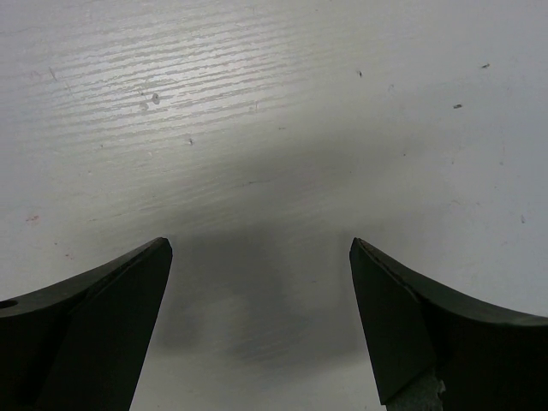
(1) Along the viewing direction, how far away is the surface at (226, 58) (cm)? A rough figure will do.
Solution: about 14 cm
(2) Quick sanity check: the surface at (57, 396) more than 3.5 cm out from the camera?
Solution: yes
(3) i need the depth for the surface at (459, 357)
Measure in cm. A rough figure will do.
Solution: about 6 cm
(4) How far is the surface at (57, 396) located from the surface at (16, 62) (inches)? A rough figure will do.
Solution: about 5 in
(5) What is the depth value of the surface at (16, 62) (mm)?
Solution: about 131 mm
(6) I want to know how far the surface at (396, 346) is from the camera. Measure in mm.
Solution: about 97 mm
